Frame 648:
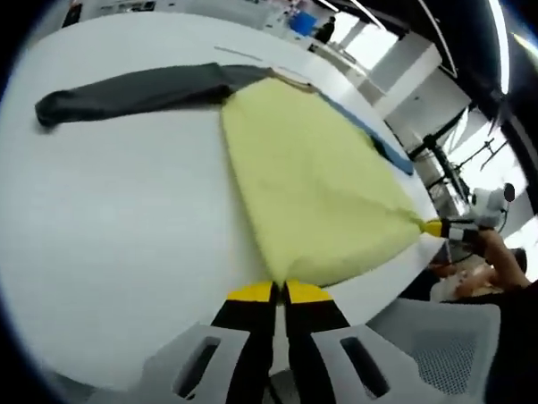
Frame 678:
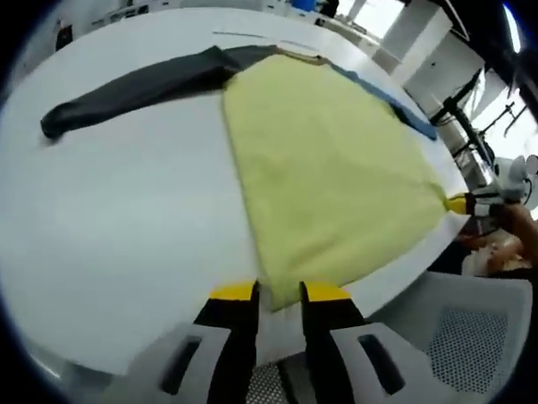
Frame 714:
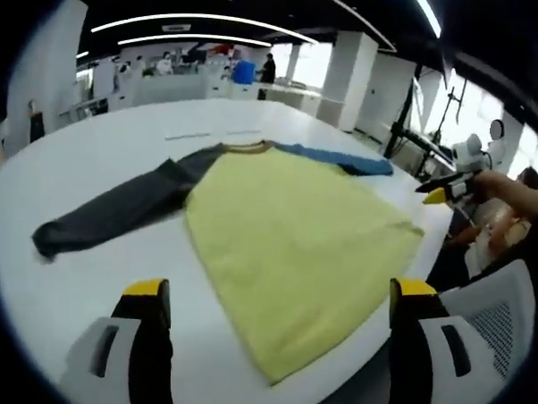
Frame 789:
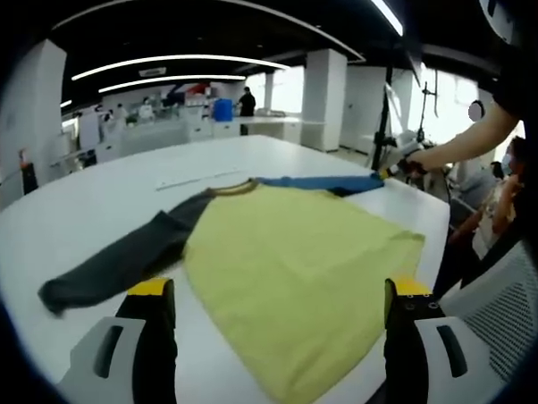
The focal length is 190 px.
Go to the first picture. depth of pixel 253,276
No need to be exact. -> It's roughly 14 cm from the lens.
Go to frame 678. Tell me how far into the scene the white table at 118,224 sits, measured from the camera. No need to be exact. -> Estimated at 12 cm.
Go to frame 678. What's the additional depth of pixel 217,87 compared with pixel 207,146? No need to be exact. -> About 4 cm further away.
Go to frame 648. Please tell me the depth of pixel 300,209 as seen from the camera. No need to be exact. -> Depth: 18 cm.
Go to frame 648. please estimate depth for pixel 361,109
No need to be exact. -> The depth is 56 cm.
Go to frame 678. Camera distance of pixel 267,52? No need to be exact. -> The camera is 29 cm from pixel 267,52.
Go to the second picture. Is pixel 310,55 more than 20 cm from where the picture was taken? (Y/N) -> Y
